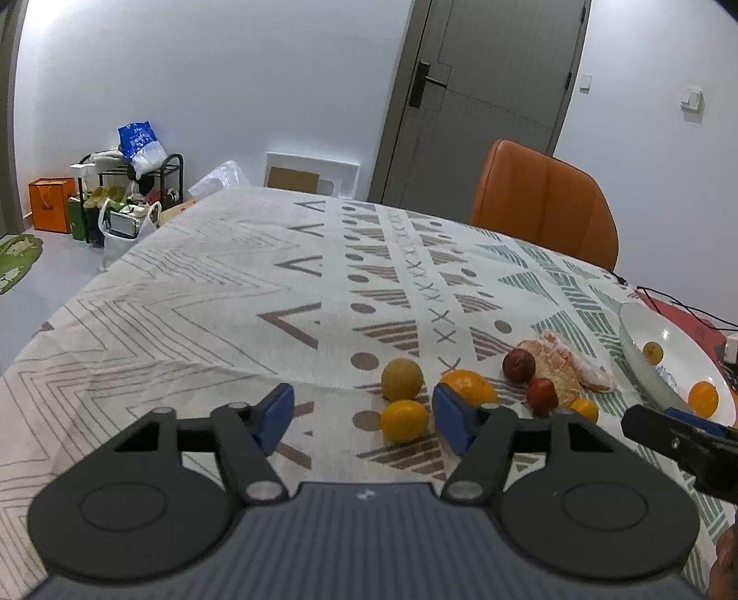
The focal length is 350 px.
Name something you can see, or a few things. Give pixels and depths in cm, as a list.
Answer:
- patterned tablecloth [193,295]: 23.6 cm

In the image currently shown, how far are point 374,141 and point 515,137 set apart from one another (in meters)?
0.734

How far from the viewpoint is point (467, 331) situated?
267mm

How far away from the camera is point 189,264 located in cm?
27.0

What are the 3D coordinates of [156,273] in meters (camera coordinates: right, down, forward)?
(-0.175, -0.029, 0.248)

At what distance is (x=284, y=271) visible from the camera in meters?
0.292

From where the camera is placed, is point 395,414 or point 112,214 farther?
point 112,214

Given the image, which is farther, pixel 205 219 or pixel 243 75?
pixel 243 75

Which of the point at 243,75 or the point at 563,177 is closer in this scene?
the point at 563,177

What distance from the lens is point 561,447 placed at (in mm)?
70

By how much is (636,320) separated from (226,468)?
0.446 meters

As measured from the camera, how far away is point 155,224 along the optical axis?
1.336m

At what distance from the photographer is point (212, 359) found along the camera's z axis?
19.4 cm

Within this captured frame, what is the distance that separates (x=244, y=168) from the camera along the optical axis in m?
1.574

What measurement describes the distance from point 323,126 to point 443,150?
1.979 feet

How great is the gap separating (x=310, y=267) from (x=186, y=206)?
156.6 cm

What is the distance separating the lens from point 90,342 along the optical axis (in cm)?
17.3

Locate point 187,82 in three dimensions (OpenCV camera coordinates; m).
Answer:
(-0.905, -1.145, 1.287)
